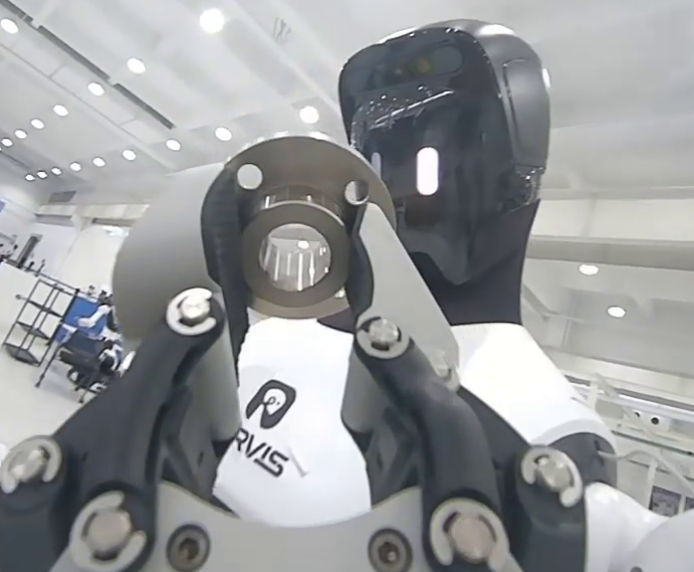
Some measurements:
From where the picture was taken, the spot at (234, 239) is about 0.12 m away.
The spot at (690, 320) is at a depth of 6.35 m.
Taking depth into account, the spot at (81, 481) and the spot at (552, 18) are 4.92 m apart.
